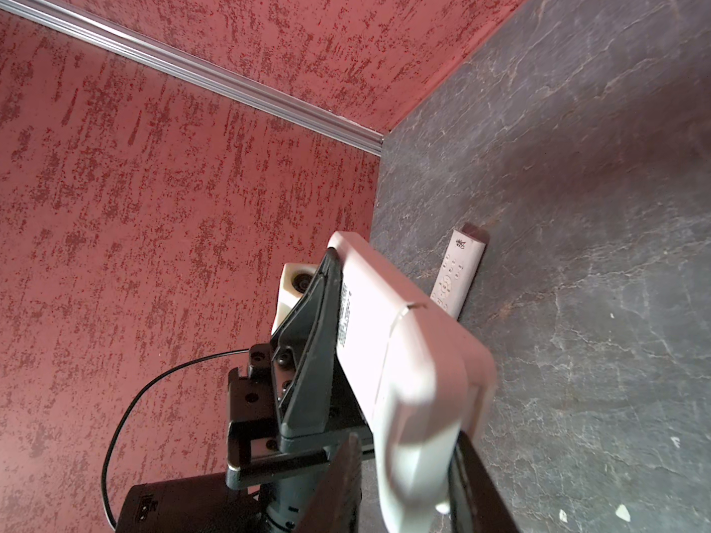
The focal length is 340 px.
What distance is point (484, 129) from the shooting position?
41.3 centimetres

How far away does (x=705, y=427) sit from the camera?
0.565 feet

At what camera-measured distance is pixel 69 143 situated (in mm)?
609

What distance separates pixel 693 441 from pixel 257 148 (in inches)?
29.15

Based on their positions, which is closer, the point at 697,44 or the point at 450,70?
the point at 697,44

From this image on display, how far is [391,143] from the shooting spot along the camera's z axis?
0.696 meters

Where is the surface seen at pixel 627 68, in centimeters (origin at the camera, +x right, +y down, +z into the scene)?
(22.4, -15.3, 24.7)

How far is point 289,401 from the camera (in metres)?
0.171

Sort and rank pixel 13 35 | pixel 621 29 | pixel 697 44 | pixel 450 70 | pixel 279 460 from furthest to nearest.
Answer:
pixel 13 35, pixel 450 70, pixel 621 29, pixel 697 44, pixel 279 460

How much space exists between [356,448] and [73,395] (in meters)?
0.669

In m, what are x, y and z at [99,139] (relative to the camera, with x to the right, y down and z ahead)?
(-0.420, -0.199, 0.624)

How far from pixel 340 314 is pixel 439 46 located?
0.506m

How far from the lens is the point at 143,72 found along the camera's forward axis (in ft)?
2.151

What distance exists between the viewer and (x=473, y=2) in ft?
1.409

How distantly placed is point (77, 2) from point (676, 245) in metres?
0.844

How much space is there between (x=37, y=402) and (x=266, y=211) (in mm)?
431

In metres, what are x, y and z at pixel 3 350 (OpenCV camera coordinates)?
(-0.498, 0.112, 0.561)

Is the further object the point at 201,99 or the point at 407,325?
the point at 201,99

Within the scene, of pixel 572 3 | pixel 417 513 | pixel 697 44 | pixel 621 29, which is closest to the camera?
pixel 417 513

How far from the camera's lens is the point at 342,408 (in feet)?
0.570

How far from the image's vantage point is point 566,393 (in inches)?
10.05

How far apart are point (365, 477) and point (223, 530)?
0.394m

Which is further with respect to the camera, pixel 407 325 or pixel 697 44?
pixel 697 44
